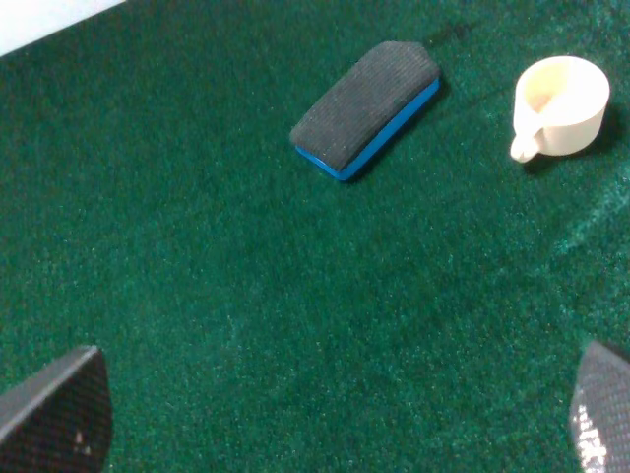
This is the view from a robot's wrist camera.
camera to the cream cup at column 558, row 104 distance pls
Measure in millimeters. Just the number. 391
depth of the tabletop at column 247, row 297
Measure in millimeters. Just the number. 381
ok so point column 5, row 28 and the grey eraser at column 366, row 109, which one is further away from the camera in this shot point column 5, row 28
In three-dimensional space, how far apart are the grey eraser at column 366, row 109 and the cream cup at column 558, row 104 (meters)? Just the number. 0.124
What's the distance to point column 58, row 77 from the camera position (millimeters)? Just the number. 532
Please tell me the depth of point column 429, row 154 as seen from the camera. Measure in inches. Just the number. 16.0
